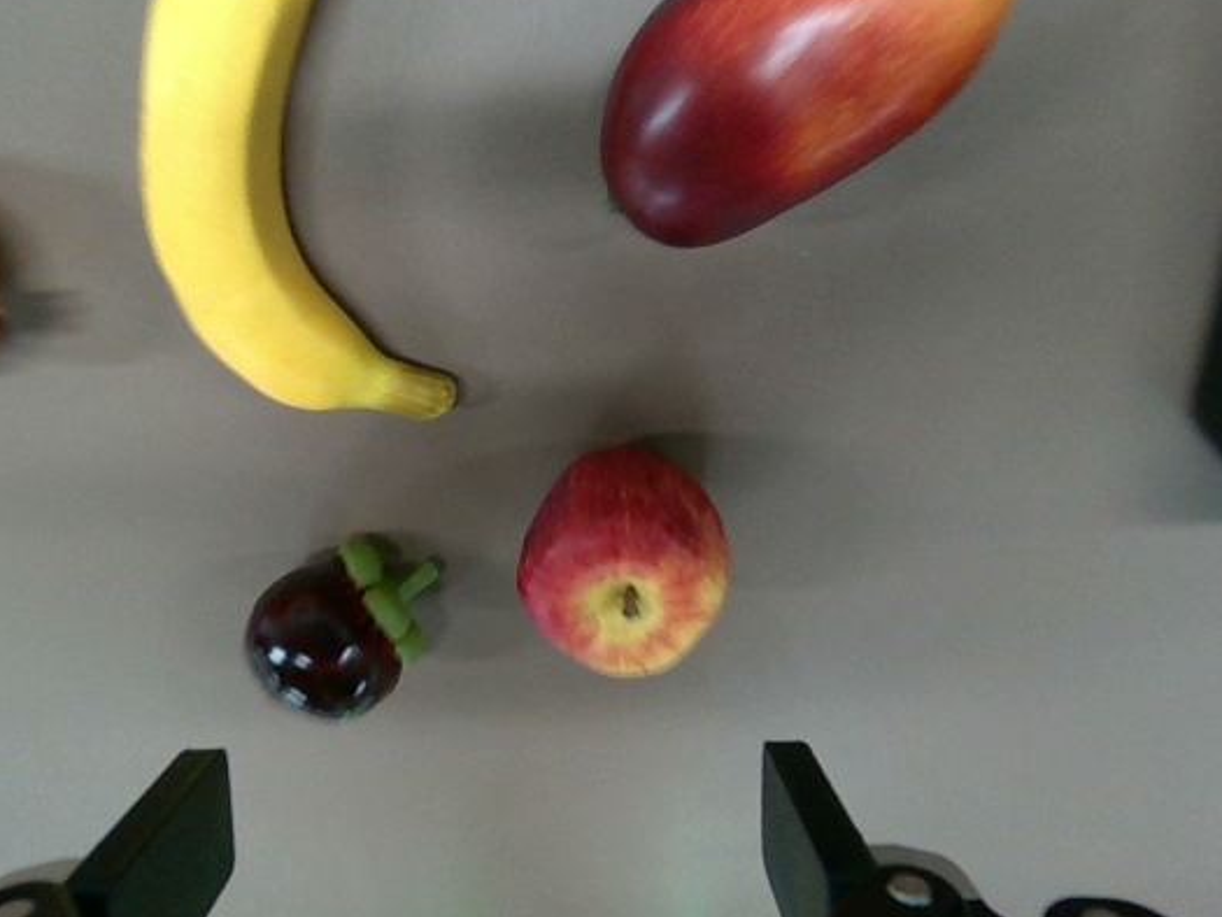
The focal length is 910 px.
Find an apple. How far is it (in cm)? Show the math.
Location: (622, 571)
Opposite edges: (569, 655), (683, 471)
Size in pixels = √((683 − 569)² + (655 − 471)²) = 216 px
Actual size ≈ 7.3 cm
Depth = focal length × actual size ÷ size in pixels = 910 × 7.3 ÷ 216 = 30.8 cm
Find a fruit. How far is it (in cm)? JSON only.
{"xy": [822, 40], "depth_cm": 21.1}
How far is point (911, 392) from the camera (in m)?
0.316
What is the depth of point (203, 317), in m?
0.282
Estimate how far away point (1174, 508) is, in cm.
33.1
